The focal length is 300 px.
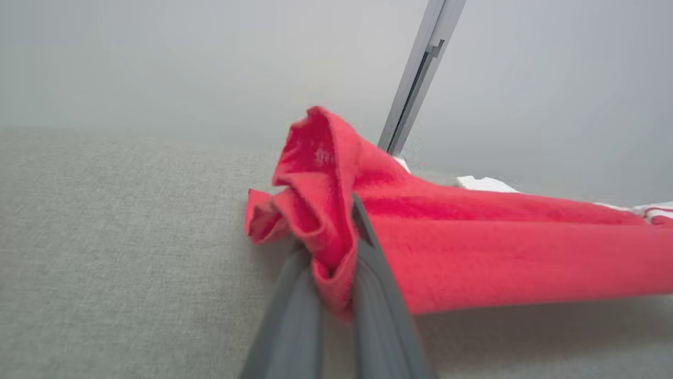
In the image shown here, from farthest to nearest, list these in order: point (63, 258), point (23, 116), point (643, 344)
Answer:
point (23, 116), point (643, 344), point (63, 258)

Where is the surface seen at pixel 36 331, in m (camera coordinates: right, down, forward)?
(-0.156, 0.074, 0.153)

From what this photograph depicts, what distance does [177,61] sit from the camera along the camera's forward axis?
1.778 feet

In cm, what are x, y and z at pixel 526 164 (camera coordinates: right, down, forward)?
(49.5, -6.6, 77.0)

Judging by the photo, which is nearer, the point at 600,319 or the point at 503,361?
the point at 503,361

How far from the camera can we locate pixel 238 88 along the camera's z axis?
58.3cm

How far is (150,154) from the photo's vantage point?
308 mm

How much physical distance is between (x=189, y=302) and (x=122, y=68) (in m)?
0.545

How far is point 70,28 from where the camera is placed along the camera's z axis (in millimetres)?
490

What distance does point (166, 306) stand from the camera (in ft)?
0.590

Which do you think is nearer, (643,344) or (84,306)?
(84,306)

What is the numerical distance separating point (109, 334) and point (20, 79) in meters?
0.651

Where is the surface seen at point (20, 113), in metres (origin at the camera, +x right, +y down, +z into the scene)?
(-0.616, -0.148, 0.569)

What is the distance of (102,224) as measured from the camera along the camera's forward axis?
0.717ft

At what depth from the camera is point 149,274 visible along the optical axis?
0.637 ft

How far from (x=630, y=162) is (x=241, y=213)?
1037 mm

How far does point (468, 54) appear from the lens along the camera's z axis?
0.597 meters

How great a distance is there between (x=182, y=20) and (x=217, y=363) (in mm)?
547

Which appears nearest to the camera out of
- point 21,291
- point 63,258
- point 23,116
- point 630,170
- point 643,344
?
point 21,291

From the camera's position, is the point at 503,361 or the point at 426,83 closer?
the point at 503,361

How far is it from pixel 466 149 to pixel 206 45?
1.995 ft

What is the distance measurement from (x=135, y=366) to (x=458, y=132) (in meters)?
0.712

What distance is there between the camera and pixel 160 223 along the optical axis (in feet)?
0.758
